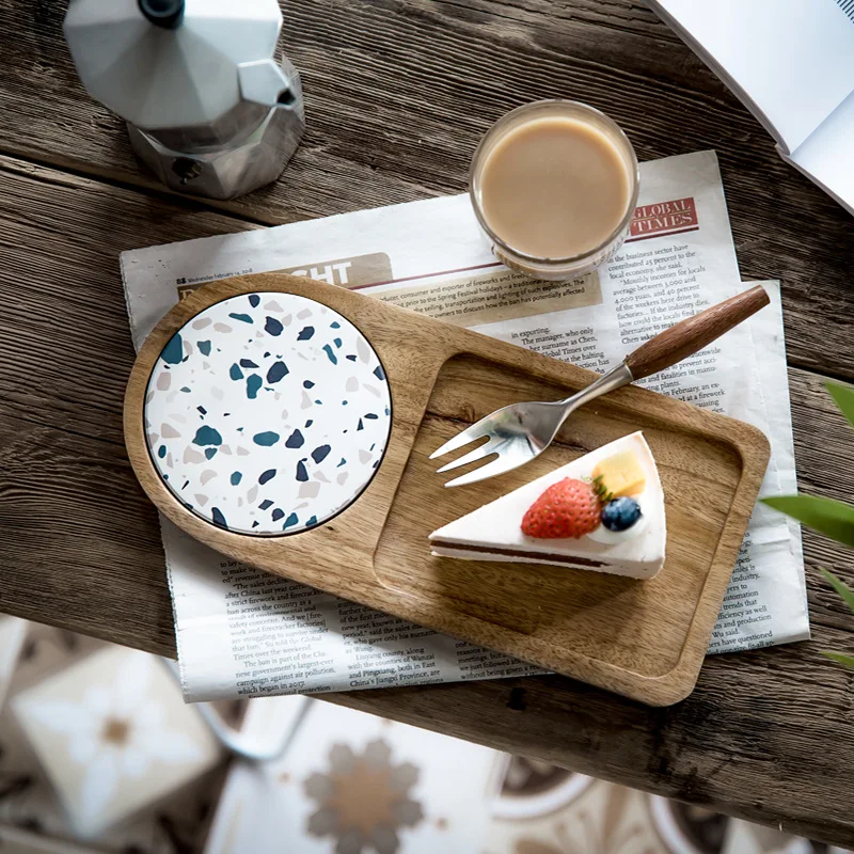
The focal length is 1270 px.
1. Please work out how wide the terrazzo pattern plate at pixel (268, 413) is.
11.1 cm
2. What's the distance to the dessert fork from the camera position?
56.2 cm
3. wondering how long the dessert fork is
16.4 cm
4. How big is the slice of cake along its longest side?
10.2 cm
